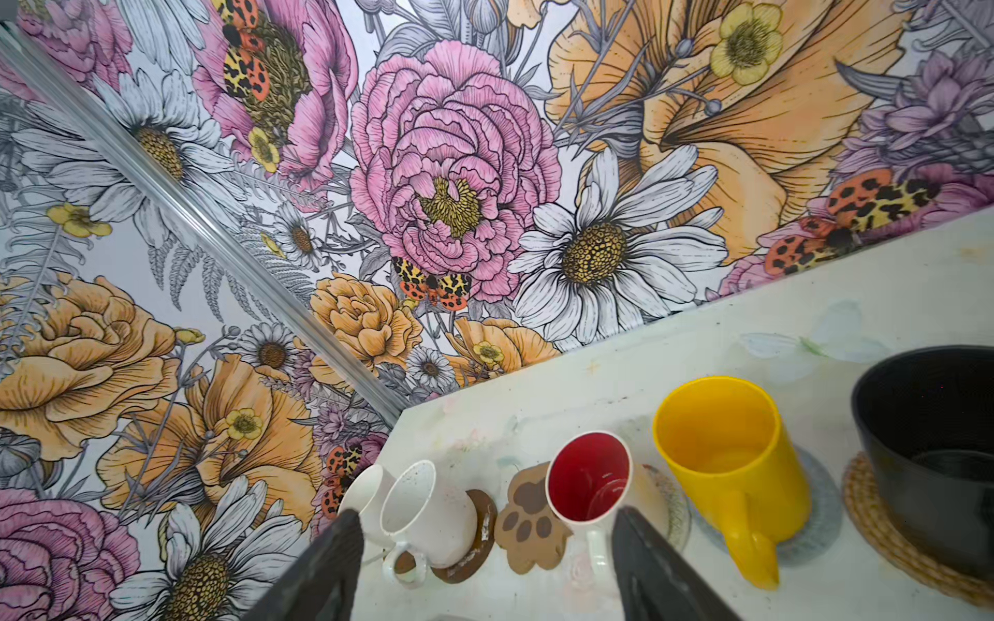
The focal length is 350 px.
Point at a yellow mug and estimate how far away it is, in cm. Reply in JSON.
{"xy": [719, 477], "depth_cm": 22.3}
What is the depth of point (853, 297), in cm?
35.9
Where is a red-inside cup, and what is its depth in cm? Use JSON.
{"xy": [591, 464], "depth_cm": 34.6}
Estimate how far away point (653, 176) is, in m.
0.432
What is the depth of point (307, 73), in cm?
49.2
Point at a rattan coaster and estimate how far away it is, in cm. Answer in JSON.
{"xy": [867, 514], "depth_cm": 24.2}
